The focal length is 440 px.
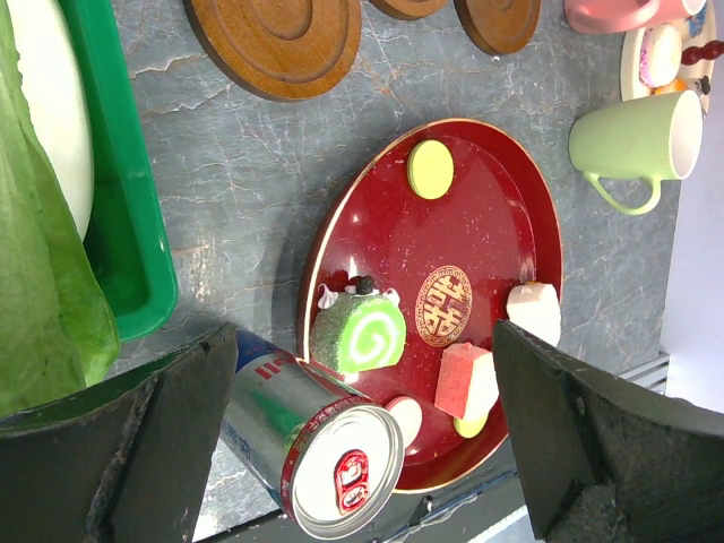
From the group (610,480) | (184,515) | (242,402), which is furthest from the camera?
(242,402)

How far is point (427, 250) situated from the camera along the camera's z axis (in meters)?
0.357

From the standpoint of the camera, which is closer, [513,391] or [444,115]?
[513,391]

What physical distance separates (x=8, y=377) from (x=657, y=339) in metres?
0.847

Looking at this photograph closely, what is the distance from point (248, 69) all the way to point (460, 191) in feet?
0.654

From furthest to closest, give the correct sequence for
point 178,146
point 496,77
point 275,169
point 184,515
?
point 496,77, point 275,169, point 178,146, point 184,515

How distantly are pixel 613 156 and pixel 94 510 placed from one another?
494 millimetres

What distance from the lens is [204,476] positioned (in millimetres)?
120

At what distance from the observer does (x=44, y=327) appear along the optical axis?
0.360ft

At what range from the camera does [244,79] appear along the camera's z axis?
0.242 meters

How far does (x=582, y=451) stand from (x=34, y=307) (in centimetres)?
12.7

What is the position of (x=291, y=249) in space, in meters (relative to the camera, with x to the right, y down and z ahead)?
(-0.050, -0.015, 0.286)

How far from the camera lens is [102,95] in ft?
0.530

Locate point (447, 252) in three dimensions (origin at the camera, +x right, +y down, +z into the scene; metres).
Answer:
(0.066, -0.017, 0.372)

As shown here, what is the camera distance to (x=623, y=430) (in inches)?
2.80

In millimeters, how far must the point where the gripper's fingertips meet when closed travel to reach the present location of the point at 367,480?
64

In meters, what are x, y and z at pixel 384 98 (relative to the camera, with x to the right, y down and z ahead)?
(0.011, -0.124, 0.316)

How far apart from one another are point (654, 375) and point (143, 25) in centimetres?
83.8

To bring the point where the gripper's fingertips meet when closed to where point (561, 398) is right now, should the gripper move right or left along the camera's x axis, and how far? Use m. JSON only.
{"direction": "right", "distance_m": 0.043}

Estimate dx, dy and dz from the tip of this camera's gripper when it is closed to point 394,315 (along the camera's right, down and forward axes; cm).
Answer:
(1.9, 0.9, 14.9)

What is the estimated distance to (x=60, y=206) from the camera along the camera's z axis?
0.411 feet

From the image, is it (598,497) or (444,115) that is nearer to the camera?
(598,497)

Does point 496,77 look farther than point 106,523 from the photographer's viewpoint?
Yes

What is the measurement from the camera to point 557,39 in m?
0.438

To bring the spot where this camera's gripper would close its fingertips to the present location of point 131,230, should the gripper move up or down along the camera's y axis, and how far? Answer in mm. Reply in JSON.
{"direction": "up", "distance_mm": 37}

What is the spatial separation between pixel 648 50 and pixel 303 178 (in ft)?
1.604

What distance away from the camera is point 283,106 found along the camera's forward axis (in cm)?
27.0
